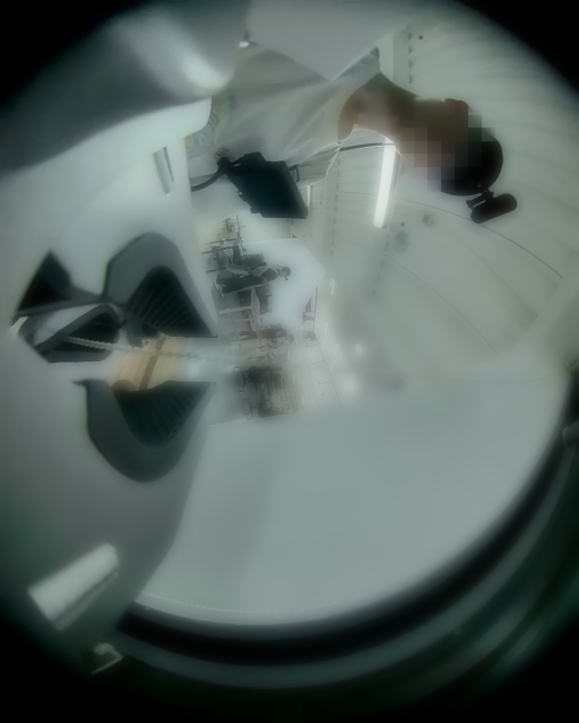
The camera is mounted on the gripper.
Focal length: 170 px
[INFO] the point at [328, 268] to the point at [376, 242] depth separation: 136 cm
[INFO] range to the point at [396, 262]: 167 cm
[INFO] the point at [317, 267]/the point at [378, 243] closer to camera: the point at [378, 243]
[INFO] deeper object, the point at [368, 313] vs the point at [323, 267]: the point at [323, 267]
